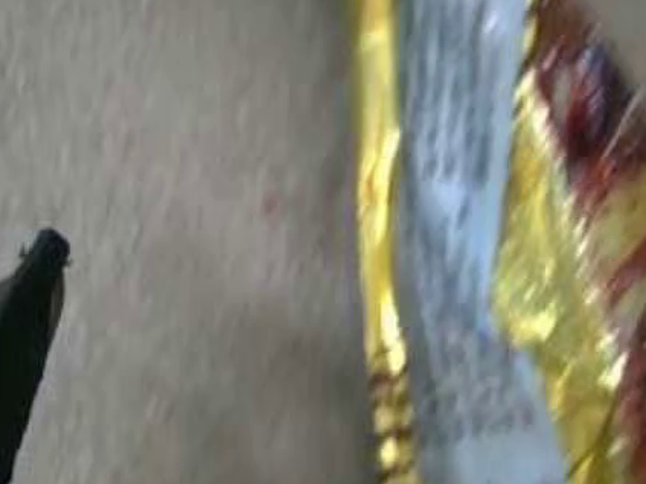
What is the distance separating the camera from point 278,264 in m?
0.16

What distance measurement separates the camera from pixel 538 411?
0.480 feet

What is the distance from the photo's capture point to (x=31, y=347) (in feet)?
0.35

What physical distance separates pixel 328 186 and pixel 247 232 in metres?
0.02

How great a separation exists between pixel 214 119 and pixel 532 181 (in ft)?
0.22

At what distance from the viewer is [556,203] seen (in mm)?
146

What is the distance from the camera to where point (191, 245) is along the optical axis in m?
0.16

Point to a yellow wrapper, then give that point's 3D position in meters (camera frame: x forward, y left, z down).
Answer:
(526,352), at (0.148, -0.041, 0.017)

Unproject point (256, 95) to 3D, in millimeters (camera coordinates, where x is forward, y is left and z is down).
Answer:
(165, 15, -24)

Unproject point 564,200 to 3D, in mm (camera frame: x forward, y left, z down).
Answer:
(146, -47, -6)

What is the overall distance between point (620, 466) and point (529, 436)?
18mm

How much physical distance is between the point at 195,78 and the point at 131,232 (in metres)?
0.03

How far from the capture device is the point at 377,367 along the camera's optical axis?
0.490 ft

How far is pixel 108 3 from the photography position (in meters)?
0.17

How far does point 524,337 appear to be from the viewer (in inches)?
5.85
